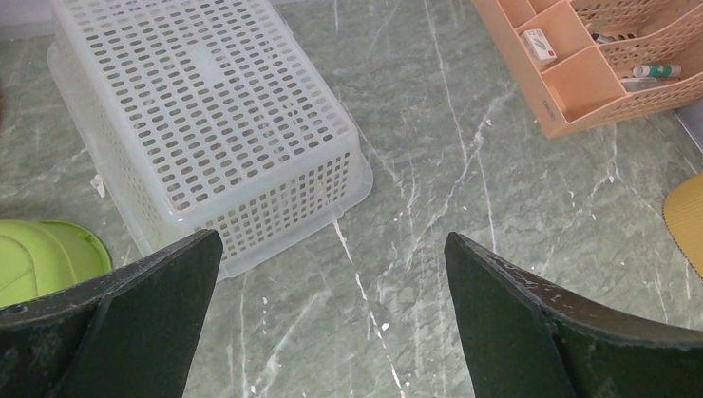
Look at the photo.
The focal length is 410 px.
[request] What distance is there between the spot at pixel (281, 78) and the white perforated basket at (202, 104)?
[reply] approximately 3.2 in
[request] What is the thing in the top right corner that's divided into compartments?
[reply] A plastic organizer basket
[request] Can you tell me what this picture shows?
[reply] Several plastic containers sit on a grey, marble-patterned surface, with two dark gripper fingers reaching in from the bottom corners.
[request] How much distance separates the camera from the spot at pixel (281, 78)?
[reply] approximately 15.8 in
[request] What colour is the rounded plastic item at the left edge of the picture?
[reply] Bright green
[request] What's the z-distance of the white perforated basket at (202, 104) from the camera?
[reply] approximately 14.7 in
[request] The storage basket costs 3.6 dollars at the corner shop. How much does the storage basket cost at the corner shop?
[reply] It costs 3.6 dollars.
